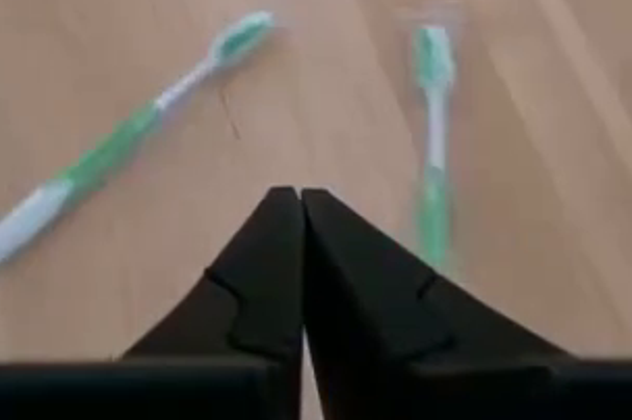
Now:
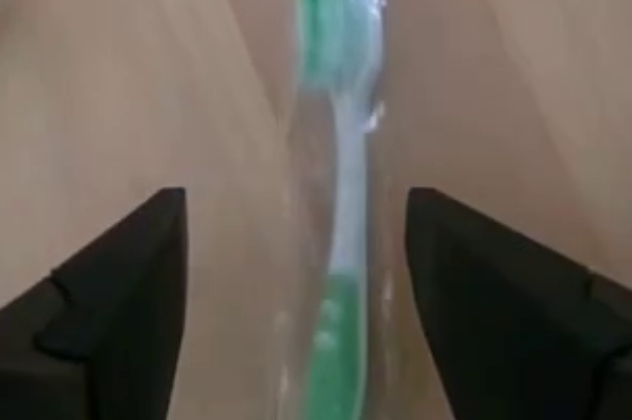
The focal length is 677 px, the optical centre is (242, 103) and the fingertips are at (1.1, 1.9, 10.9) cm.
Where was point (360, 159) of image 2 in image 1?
[441, 115]
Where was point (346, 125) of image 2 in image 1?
[435, 100]
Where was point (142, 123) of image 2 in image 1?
[338, 105]
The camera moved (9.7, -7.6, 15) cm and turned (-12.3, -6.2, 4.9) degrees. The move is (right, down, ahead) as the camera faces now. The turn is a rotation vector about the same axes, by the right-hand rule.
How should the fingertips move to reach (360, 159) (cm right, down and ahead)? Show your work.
Same point in image 1: (441, 115)
Lens distortion: small
Without the rotation = (441, 115) rotated by (12.3, 6.2, -4.9) degrees = (523, -56)
Disparity in y = -56 - 159 = -215 px
Pixels from centre = -56 - 103 = -159 px
Depth = (focal length · move down - pixels from centre · move ahead) / disparity = (677 · (-7.6) - (-159) · 15) / (-215) = (-5145.2 - (-2385)) / (-215) = -2760.2 / (-215) = 12.8 cm
Right of the camera = (x - centre x) · depth / focal length = (360 - 242) · 12.8 / 677 = 2.2 cm
Down from the camera = (y - centre y) · depth / focal length = (159 - 103) · 12.8 / 677 = 1.1 cm
From the fingertips = (right, down, depth) - fingertips = (2.2, 1.1, 12.8) - (1.1, 1.9, 10.9) = (1.1, -0.8, 1.9) cm
Between the fingers? no
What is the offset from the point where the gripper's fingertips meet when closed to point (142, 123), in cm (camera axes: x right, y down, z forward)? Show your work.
Same point in image 1: (338, 105)
Lens distortion: small
Without the rotation = (338, 105) rotated by (12.3, 6.2, -4.9) degrees = (411, -56)
Disparity in x = 411 - 142 = 269 px
Pixels from centre = 411 - 242 = 169 px
Depth = (focal length · move right - pixels from centre · move ahead) / disparity = (677 · 9.7 - 169 · 15) / 269 = (6566.9 - 2535) / 269 = 4031.9 / 269 = 15.0 cm
Right of the camera = (x - centre x) · depth / focal length = (142 - 242) · 15.0 / 677 = -2.2 cm
Down from the camera = (y - centre y) · depth / focal length = (123 - 103) · 15.0 / 677 = 0.4 cm
From the fingertips = (right, down, depth) - fingertips = (-2.2, 0.4, 15.0) - (1.1, 1.9, 10.9) = (-3.3, -1.5, 4.1) cm
Between the fingers? no
